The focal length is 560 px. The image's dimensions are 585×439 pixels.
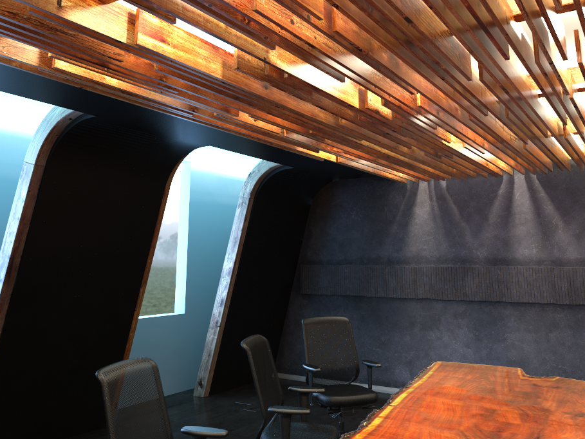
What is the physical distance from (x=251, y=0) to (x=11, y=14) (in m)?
1.14

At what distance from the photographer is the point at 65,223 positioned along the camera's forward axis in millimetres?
5501

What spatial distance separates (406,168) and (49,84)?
4.37 m

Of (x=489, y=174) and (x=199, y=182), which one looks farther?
(x=199, y=182)

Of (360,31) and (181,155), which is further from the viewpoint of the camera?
(181,155)

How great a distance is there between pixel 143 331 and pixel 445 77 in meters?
5.74

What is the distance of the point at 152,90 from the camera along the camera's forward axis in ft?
12.1

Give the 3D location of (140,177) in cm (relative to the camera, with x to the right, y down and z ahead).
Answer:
(-165, -45, 612)

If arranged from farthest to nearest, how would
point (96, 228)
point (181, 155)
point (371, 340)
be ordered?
point (371, 340) → point (181, 155) → point (96, 228)

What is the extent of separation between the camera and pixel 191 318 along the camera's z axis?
8.58 metres

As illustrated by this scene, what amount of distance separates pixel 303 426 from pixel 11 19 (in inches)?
138

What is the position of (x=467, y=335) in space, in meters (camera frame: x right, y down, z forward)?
(2.33, 1.51, 7.88)

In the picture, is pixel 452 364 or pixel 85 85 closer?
pixel 85 85

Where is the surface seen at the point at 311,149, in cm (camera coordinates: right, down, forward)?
(20, -72, 578)

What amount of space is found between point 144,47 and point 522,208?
19.9 ft

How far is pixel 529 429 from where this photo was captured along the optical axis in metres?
3.66

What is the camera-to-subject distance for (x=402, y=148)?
584cm

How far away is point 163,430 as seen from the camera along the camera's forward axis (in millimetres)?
3564

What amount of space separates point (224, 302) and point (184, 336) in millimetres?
941

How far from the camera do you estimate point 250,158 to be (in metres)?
9.91

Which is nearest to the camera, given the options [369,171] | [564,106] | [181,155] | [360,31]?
[360,31]

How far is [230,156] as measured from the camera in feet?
31.0

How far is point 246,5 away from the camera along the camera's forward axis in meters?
2.50
